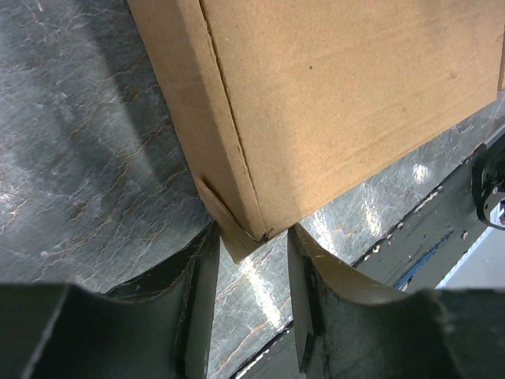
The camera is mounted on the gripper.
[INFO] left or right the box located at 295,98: Right
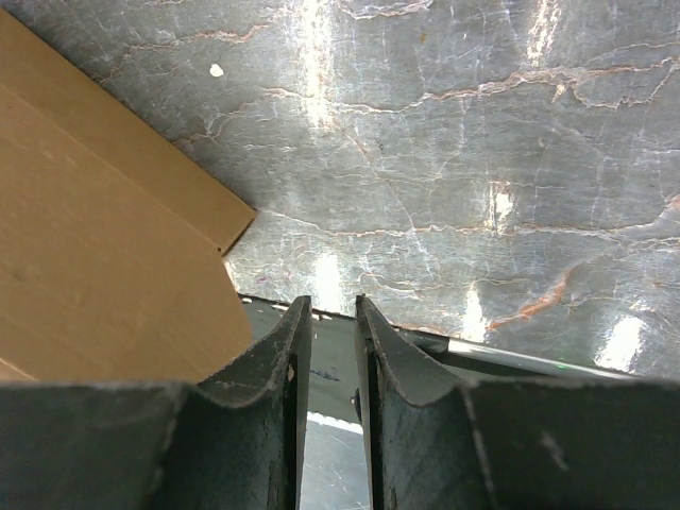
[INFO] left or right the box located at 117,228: Left
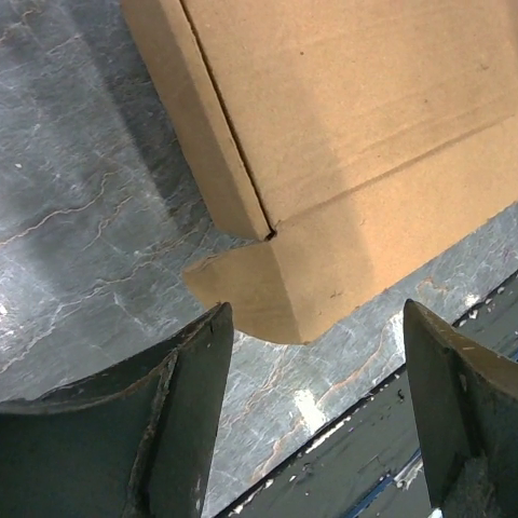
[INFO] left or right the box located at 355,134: Right
